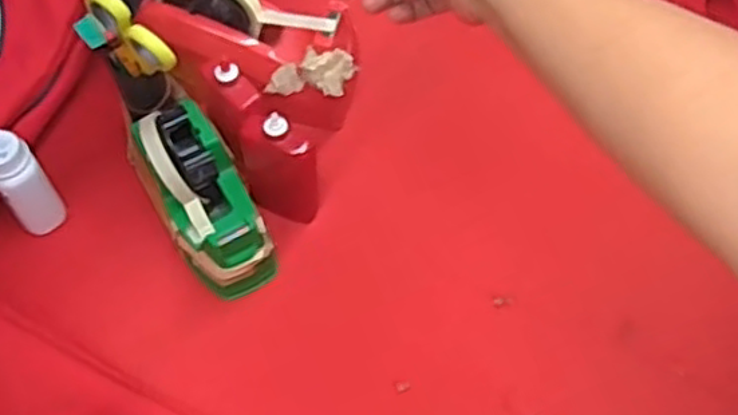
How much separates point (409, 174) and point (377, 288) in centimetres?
10.8

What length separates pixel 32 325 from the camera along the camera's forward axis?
2.132ft

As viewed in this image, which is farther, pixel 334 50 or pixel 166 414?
pixel 334 50

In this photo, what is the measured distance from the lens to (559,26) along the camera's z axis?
42.7 cm

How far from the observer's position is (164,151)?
2.058 ft

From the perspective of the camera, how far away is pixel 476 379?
0.633 meters

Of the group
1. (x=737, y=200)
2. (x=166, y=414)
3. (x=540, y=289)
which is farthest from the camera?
(x=540, y=289)

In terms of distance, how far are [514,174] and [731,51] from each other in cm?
34.1

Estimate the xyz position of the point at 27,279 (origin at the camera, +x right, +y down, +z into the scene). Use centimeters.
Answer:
(-27.9, 5.9, 67.2)

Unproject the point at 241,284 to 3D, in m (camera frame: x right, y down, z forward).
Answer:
(-0.100, 0.060, 0.650)

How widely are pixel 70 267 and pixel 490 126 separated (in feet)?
1.228

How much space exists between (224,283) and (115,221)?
0.434 feet

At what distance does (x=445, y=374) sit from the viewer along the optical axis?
63.8 centimetres

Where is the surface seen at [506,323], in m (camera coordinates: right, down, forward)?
(0.106, 0.090, 0.651)

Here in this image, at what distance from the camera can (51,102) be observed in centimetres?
66.7

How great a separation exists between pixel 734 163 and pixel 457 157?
1.284 ft

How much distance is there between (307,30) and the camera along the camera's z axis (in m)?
0.691

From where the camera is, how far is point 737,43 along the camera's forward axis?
36.9 centimetres

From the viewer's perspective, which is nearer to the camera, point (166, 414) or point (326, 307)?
point (166, 414)

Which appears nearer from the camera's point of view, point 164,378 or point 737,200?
point 737,200

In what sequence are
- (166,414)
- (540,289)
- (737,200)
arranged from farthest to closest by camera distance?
(540,289), (166,414), (737,200)

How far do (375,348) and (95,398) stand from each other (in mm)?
212

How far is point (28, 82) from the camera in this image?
66.1 cm
